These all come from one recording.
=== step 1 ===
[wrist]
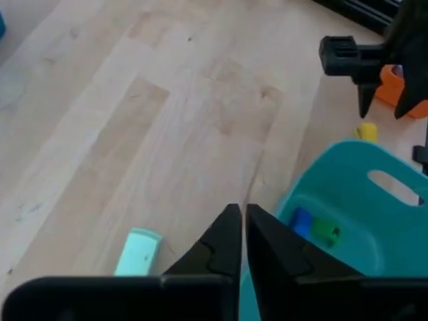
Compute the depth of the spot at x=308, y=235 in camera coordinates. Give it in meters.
0.337
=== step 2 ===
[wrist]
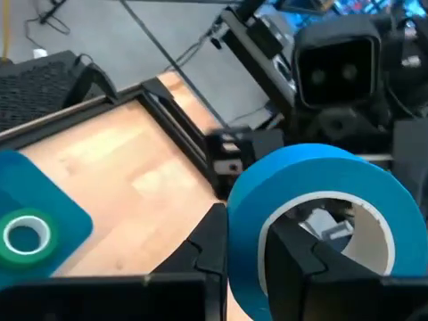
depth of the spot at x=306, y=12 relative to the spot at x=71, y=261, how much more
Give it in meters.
0.572
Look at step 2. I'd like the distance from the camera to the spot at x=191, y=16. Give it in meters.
3.245
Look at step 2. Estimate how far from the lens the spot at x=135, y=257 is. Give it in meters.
0.407
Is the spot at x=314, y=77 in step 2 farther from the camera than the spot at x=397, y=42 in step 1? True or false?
false
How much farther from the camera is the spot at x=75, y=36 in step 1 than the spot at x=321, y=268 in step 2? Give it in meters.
0.315
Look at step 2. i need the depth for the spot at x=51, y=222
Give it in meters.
0.325
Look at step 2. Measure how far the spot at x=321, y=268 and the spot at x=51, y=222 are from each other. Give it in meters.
0.339
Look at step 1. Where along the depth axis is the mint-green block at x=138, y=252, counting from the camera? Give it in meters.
0.253
